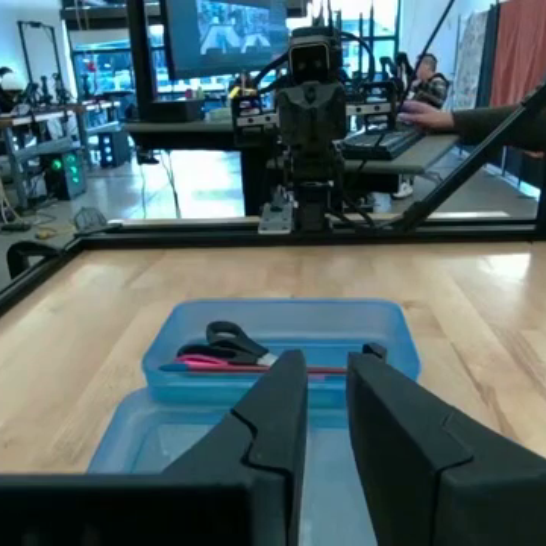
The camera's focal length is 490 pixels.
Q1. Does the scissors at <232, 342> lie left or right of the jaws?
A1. left

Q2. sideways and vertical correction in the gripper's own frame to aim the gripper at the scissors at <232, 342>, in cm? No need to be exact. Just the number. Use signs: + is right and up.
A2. [-5, -16]

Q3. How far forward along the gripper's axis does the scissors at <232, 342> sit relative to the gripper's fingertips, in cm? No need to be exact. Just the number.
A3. 32

